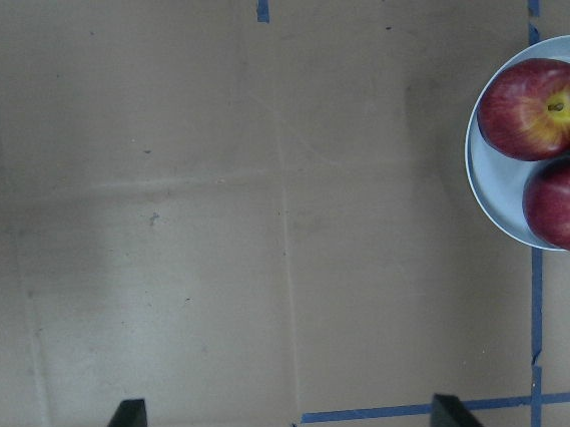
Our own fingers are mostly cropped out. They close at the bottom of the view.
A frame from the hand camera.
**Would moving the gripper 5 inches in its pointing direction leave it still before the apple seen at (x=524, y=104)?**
yes

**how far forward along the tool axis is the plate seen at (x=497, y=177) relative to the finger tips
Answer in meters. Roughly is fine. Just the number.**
0.27

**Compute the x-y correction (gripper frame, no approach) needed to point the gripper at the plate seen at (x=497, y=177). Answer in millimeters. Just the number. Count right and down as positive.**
(+209, -91)

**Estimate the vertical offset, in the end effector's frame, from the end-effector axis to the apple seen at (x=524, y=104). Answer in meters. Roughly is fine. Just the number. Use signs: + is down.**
-0.14

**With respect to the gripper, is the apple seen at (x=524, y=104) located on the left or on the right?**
right

